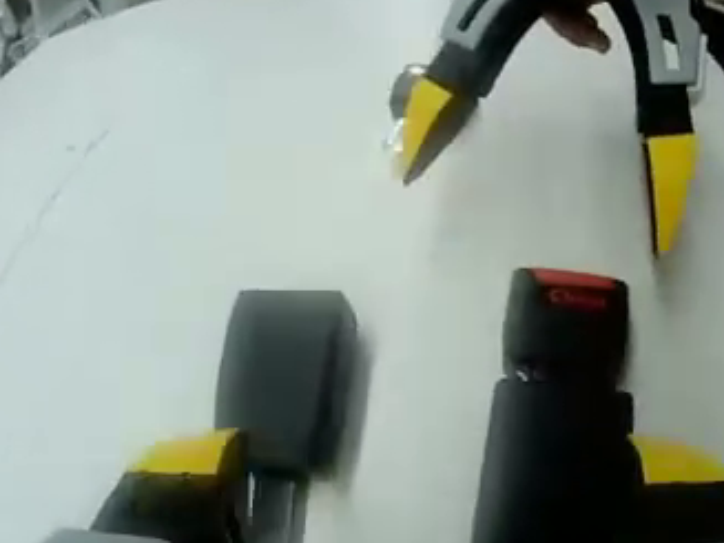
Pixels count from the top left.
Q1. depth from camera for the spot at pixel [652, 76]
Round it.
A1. 6 inches.

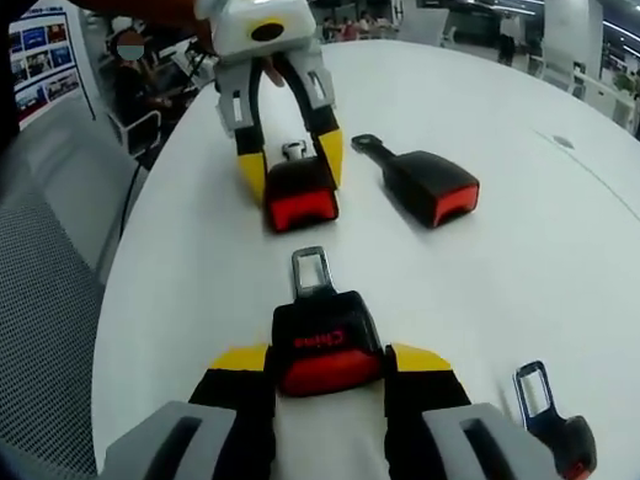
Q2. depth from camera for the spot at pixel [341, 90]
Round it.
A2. 18 inches.

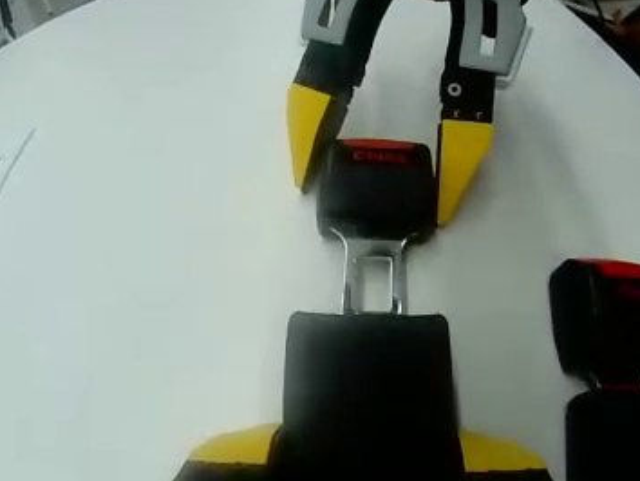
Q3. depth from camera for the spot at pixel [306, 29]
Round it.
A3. 6 inches.

